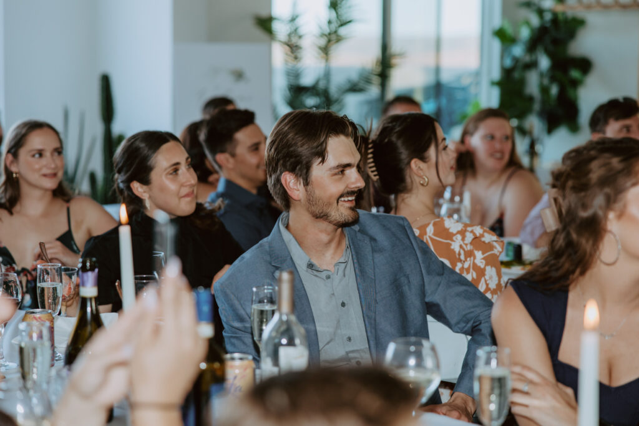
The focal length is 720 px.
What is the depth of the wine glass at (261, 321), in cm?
171.2
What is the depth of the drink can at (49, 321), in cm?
187.7
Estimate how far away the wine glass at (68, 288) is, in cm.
211.9
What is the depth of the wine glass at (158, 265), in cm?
212.1
